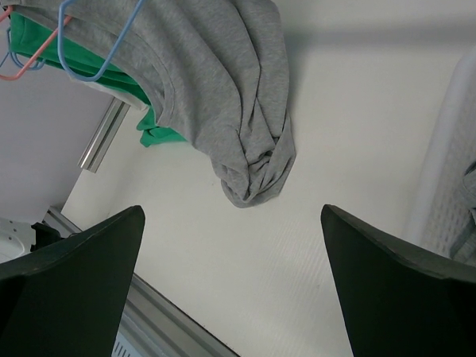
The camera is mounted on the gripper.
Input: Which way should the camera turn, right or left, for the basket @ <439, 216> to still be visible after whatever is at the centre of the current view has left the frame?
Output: Right
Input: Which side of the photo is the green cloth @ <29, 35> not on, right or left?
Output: Right
